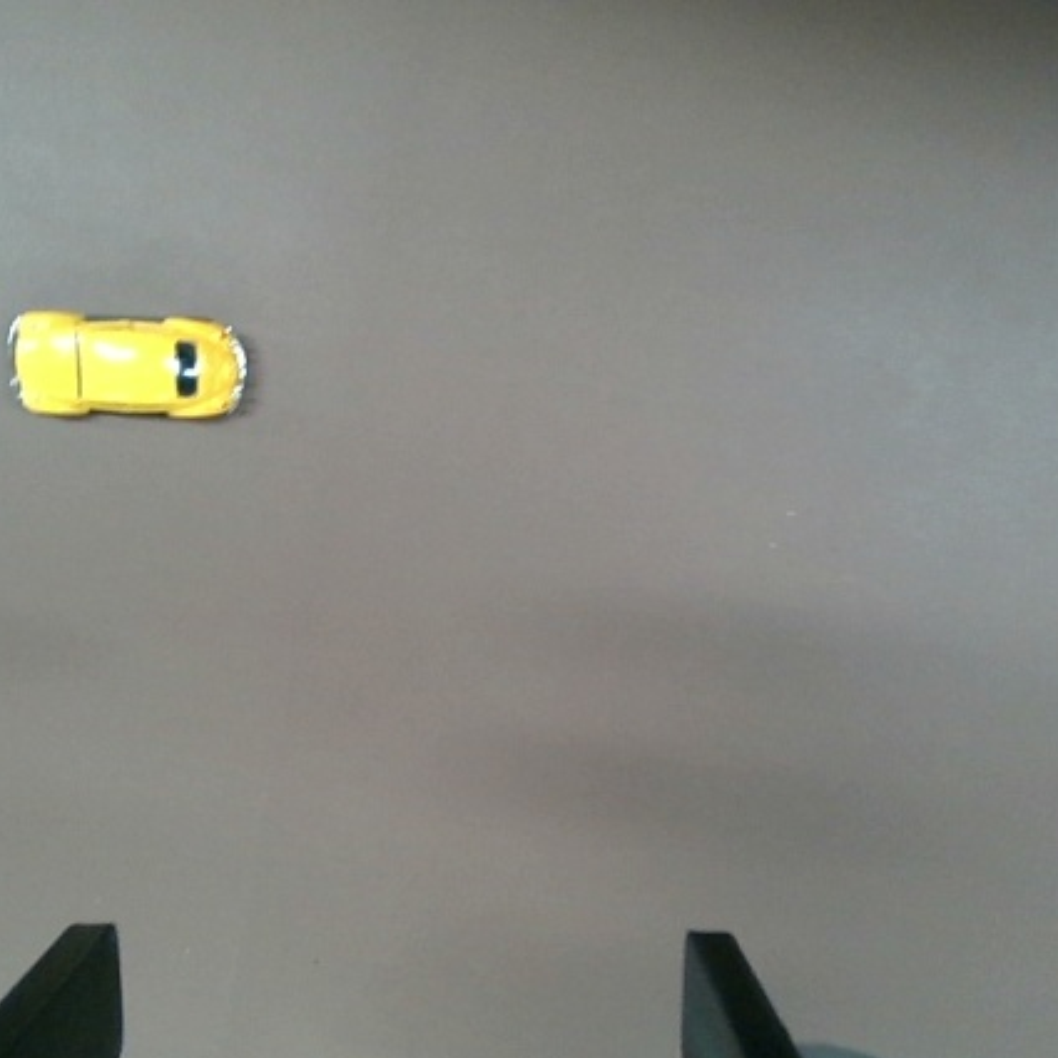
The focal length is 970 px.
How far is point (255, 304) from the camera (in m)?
0.473
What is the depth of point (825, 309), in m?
0.484
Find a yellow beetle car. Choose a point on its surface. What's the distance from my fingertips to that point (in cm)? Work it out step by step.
Where the fingertips would meet: at (410, 952), depth ≈ 16.4 cm
Yellow beetle car: at (177, 367), depth ≈ 44.6 cm
Forward = object depth - fingertip depth = 44.6 - 16.4 = 28.2 cm
Right of the fingertips ≈ -12.7 cm
Down from the fingertips ≈ -16.8 cm
Total distance = √(forward² + right² + down²) = √(28.2² + (-12.7)² + (-16.8)²) = 35.2 cm
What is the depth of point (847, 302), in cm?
48.4
